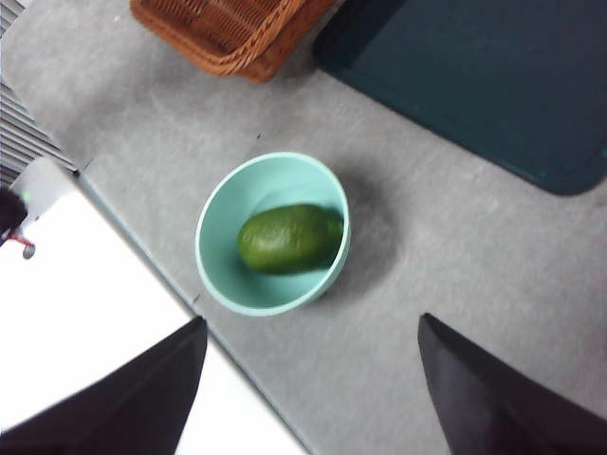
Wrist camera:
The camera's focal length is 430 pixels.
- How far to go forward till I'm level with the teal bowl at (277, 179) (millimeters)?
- About 233 millimeters.
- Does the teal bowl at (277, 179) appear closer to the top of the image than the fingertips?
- Yes.
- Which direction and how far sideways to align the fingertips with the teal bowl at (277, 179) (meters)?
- Left: 0.028 meters.
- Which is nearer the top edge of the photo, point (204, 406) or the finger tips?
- The finger tips.
